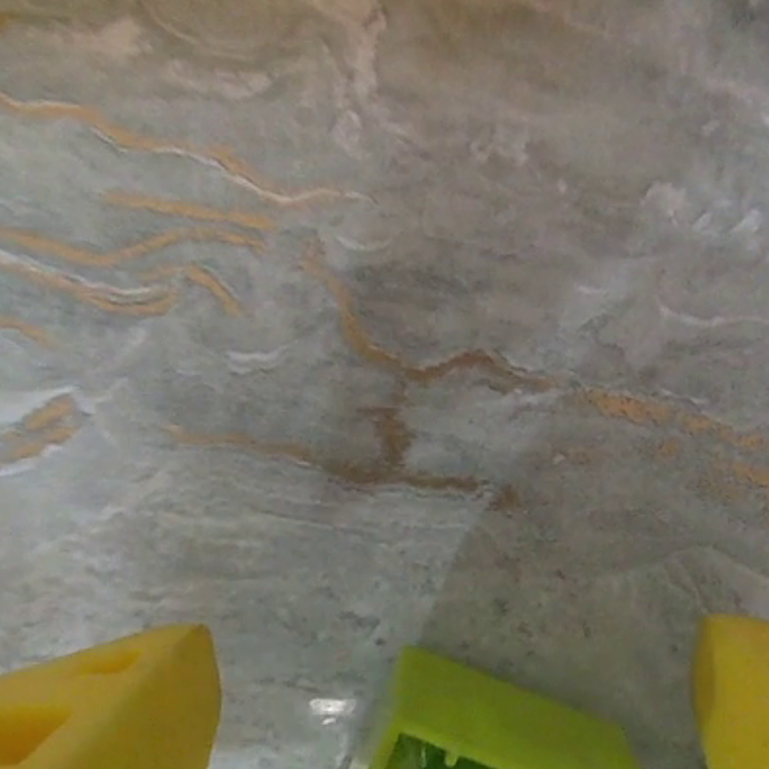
The camera's distance to the lime green brick at (503, 766) comes out to 8 centimeters.
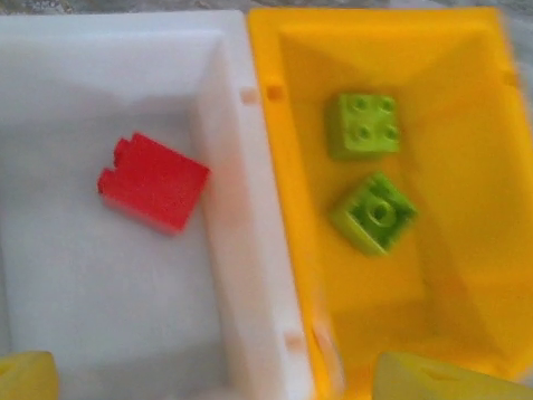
The camera's distance to the white bin at (59, 27) comes out to 15 centimeters.
